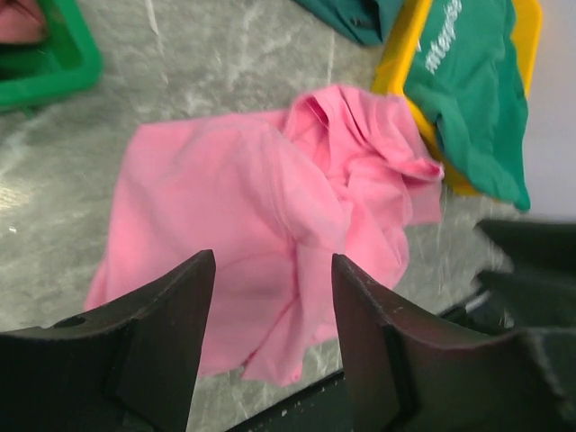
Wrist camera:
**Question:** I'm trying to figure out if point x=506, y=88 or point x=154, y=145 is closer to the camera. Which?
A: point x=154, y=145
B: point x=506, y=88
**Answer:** A: point x=154, y=145

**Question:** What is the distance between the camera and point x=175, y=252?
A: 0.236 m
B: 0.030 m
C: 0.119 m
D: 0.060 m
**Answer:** A: 0.236 m

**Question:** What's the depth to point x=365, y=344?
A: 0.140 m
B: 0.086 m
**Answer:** B: 0.086 m

